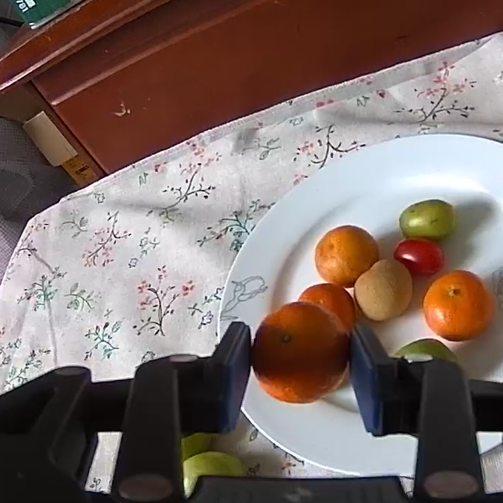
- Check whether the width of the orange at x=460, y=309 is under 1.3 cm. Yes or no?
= no
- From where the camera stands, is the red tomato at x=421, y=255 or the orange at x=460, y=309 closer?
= orange
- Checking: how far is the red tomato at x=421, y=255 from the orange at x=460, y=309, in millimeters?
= 43
